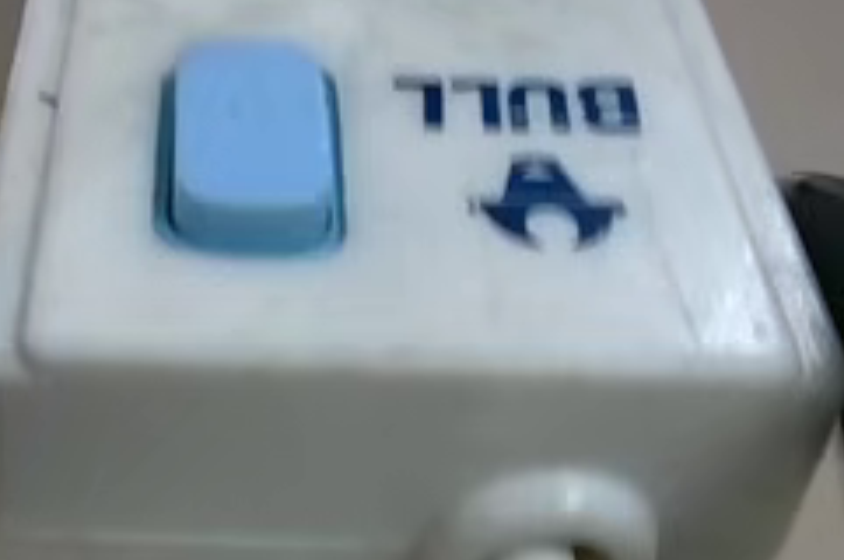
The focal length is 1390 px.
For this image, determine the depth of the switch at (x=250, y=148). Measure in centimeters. roughly 9.6cm
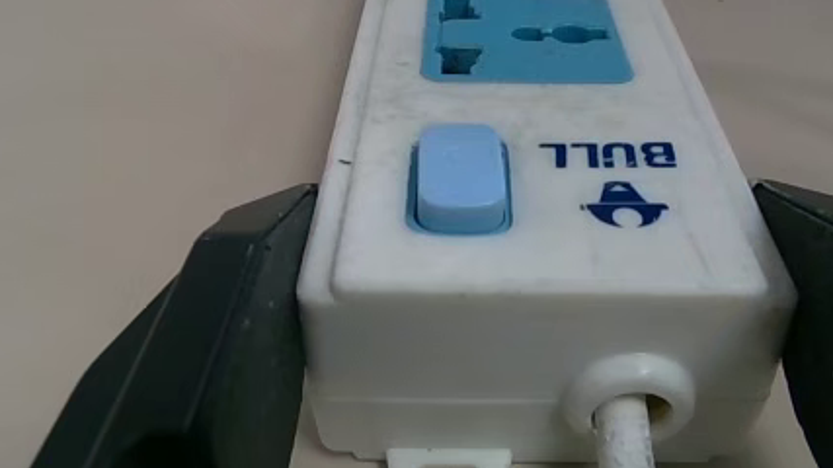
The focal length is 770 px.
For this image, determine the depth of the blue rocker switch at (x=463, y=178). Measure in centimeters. roughly 9.2cm
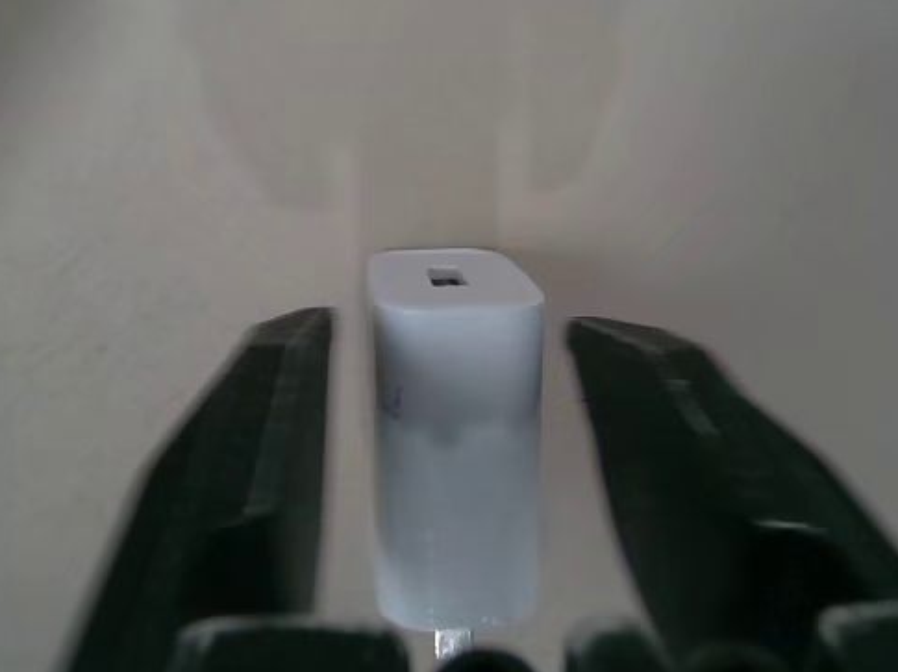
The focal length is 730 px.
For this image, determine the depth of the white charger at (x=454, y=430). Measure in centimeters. roughly 9.3cm
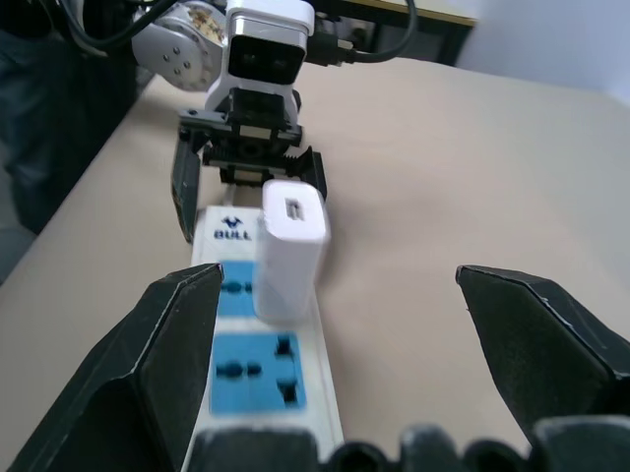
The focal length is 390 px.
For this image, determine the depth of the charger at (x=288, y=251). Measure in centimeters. roughly 14.5cm
